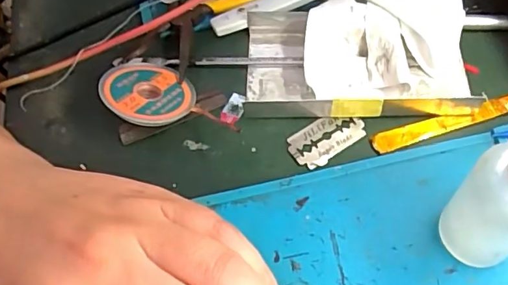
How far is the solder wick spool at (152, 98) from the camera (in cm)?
25.6
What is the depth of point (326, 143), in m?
0.258
